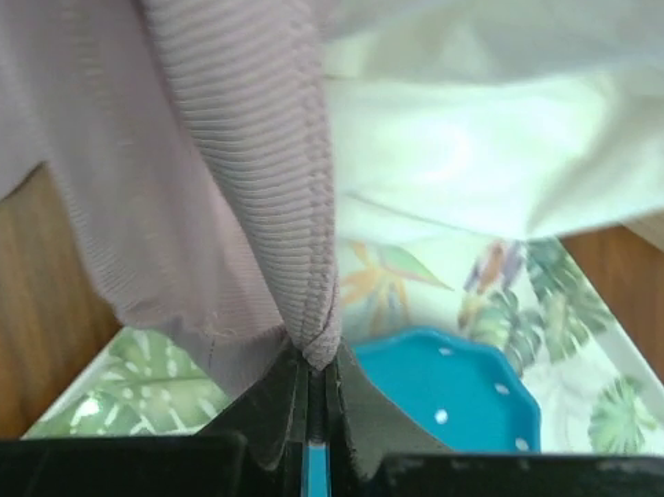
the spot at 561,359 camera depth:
13 in.
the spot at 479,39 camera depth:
7 in.
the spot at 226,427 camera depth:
3 in.
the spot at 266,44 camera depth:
3 in.
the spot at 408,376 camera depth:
11 in.
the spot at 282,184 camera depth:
4 in.
